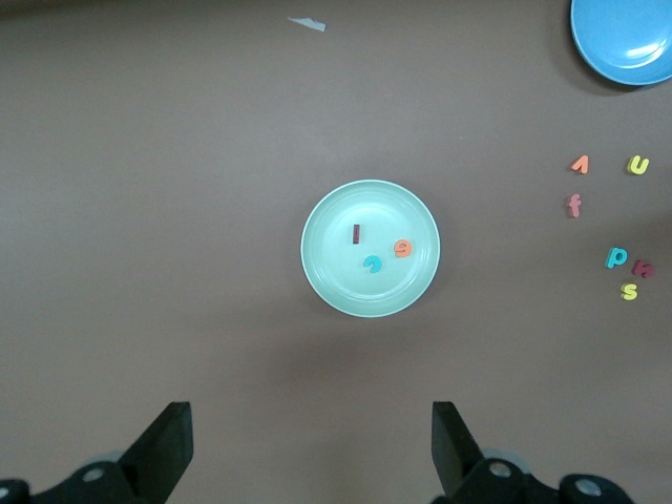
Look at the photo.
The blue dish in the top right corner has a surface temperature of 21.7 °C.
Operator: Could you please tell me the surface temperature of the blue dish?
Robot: 21.7 °C
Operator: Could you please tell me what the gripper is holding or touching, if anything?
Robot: The gripper is not holding or touching anything.
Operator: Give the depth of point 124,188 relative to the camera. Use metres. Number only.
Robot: 0.591
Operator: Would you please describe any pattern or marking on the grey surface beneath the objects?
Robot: The grey surface is mostly plain, with soft shadows and no printed pattern.
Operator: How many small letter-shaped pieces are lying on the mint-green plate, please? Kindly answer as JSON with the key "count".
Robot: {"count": 3}
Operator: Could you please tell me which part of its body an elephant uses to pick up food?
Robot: An elephant uses its trunk to pick up food.
